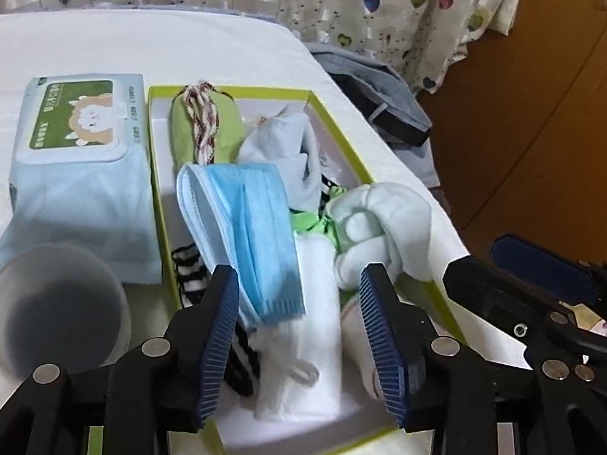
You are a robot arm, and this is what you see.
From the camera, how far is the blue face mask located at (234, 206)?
About 177 mm.
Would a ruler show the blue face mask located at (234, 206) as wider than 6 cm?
no
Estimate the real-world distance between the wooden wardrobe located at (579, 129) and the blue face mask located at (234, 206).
That's roughly 863 mm.
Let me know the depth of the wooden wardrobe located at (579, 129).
The depth is 693 mm.
